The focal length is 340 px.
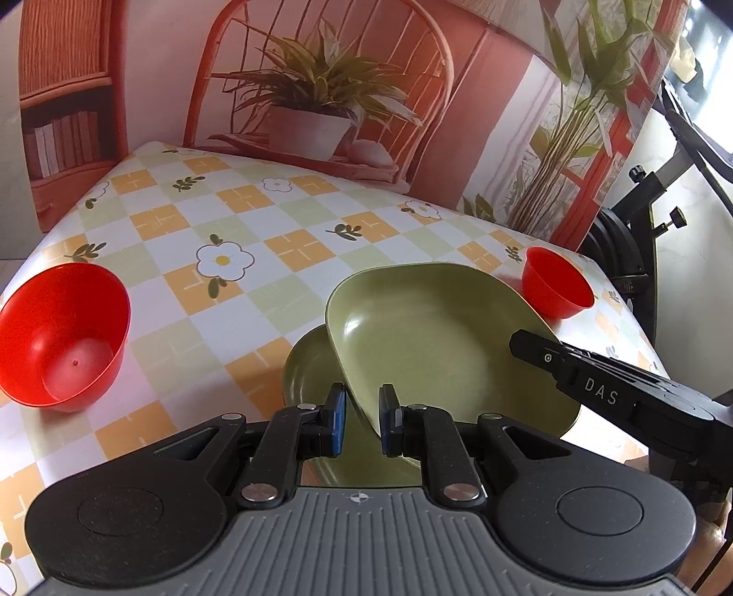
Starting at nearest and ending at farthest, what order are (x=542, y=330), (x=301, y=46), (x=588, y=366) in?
(x=588, y=366) < (x=542, y=330) < (x=301, y=46)

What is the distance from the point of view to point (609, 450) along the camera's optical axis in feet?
0.94

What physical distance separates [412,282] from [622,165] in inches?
31.60

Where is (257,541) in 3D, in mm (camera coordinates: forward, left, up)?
(46, 17, -38)

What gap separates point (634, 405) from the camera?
4.07 inches

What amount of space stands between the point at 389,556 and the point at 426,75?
605mm

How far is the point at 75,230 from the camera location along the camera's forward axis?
0.27 metres

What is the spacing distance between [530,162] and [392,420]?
2.309ft

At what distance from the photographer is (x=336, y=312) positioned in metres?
0.19

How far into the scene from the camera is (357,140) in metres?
0.56

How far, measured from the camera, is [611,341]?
429mm

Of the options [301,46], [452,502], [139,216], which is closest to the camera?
[452,502]

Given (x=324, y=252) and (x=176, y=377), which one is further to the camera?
(x=324, y=252)

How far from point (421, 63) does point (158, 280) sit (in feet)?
1.63

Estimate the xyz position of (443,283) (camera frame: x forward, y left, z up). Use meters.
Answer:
(0.231, -0.058, 0.018)

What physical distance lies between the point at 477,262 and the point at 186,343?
367mm

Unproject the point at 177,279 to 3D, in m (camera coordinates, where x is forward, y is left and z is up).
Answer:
(0.277, 0.163, 0.027)

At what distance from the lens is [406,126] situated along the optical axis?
21.34 inches

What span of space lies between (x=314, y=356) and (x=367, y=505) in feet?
0.51

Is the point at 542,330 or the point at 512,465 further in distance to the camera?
the point at 542,330

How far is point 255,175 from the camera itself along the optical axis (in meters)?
0.44

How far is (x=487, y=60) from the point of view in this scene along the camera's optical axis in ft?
1.44

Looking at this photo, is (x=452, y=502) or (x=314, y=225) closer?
(x=452, y=502)
